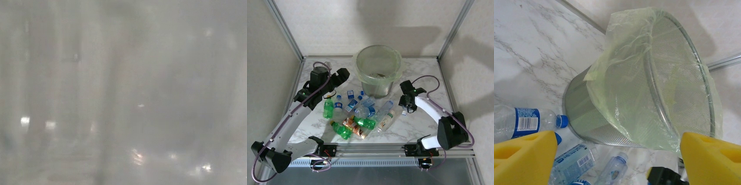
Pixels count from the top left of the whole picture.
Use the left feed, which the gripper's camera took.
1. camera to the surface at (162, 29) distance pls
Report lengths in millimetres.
158 mm.
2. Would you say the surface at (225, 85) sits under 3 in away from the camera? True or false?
False.
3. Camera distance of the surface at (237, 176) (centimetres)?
16.5 cm.
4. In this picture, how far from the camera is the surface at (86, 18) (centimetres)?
15.4 cm.
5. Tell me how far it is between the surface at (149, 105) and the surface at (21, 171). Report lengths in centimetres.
6.7 cm.
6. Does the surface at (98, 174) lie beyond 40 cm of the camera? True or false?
False.
